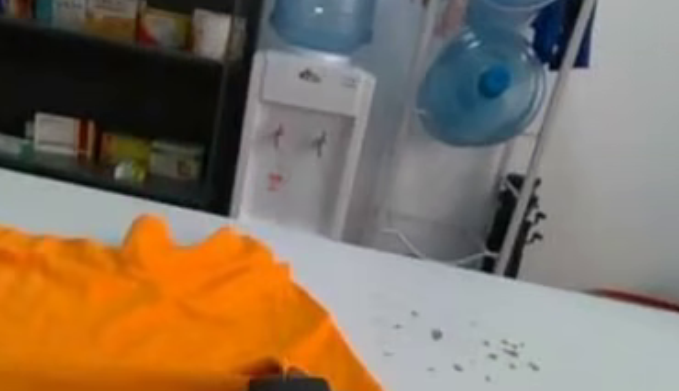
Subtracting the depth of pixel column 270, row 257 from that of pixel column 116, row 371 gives -0.19 m.
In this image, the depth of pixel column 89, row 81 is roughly 1.79 m.
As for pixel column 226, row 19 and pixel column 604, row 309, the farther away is pixel column 226, row 19.
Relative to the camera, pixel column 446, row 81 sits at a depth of 1.47 m.
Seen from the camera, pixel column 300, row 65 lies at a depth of 1.45 m.
